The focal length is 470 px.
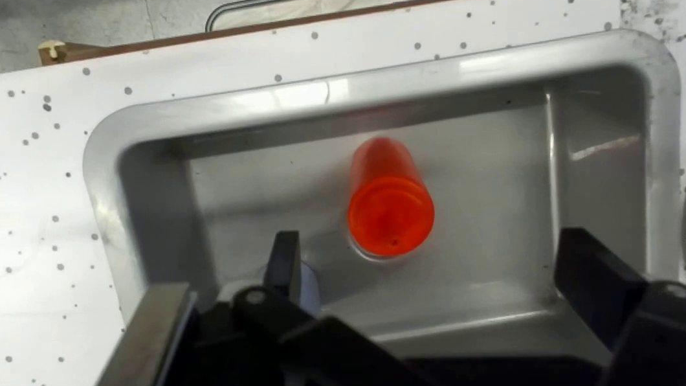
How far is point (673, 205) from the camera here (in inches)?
7.93

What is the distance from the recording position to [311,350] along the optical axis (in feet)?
0.29

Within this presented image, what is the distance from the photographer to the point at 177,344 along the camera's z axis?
9.6 centimetres

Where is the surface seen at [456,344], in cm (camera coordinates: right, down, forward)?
(6.7, 8.9, 27.8)

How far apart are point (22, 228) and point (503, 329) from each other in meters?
0.26

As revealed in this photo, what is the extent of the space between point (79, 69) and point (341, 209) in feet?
0.48

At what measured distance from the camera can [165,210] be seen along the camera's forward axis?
0.792ft

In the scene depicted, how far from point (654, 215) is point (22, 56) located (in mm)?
867

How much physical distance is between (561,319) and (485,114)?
0.13m

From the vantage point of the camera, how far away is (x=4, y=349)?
22.5cm

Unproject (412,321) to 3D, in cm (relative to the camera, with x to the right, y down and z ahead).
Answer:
(4.3, 7.9, 29.1)

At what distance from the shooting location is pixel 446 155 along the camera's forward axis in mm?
269

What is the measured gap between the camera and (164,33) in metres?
0.74

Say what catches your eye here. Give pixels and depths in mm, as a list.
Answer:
- metal sink (487, 172): 270 mm
- cup (310, 290): 272 mm

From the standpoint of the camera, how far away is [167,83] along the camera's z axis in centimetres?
19.7

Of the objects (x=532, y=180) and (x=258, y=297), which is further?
(x=532, y=180)

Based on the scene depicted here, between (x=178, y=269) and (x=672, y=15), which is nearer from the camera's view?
(x=672, y=15)

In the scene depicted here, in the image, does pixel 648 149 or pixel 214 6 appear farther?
pixel 214 6
